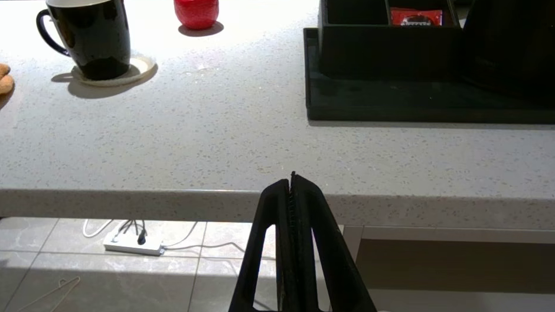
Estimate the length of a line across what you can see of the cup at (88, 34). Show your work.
Actual size: about 8.3 cm
Edge pixels: (60, 39), (128, 28)
Size in pixels = sqrt((128 - 60)^2 + (39 - 28)^2) = 69 px
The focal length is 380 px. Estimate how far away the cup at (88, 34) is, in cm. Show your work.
Distance from the camera = focal length * actual size / size in pixels = 380 * 8.3 / 69 = 45.7 cm
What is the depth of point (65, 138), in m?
0.398
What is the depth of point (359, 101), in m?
0.424
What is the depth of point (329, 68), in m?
0.468
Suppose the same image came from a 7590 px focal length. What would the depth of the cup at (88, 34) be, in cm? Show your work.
Distance from the camera = focal length * actual size / size in pixels = 7590 * 8.3 / 69 = 913.0 cm
